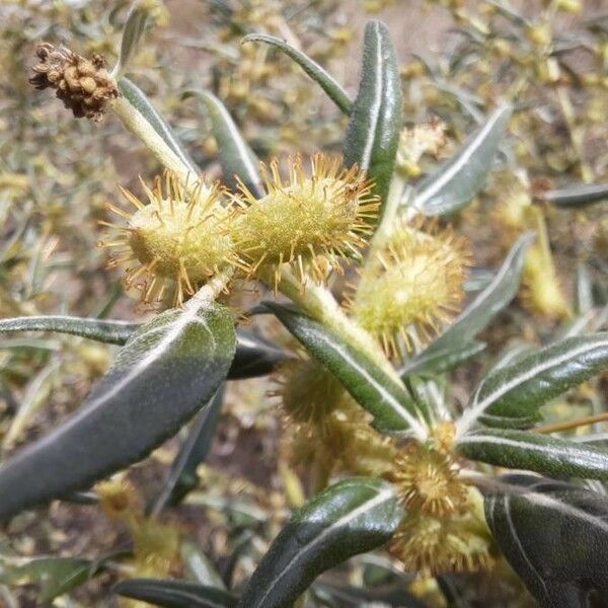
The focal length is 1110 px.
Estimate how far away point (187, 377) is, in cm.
7.3
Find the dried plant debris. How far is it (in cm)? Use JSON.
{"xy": [75, 80], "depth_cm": 8.0}
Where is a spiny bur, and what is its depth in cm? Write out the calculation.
Position in the image: (306, 218)
Endpoints: (239, 245), (371, 188)
Apparent size = √((371 - 239)² + (245 - 188)²) = 144 px
Physical size ≈ 1.1 cm
Depth = focal length · physical size / apparent size = 1110 · 1.1 / 144 = 8.5 cm
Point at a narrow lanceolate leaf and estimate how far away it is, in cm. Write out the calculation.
Position in the image: (377, 110)
Endpoints: (379, 21), (381, 200)
Apparent size = √((381 - 379)² + (200 - 21)²) = 179 px
Physical size ≈ 1.6 cm
Depth = focal length · physical size / apparent size = 1110 · 1.6 / 179 = 9.9 cm
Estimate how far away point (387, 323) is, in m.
0.101
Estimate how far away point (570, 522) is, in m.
0.086
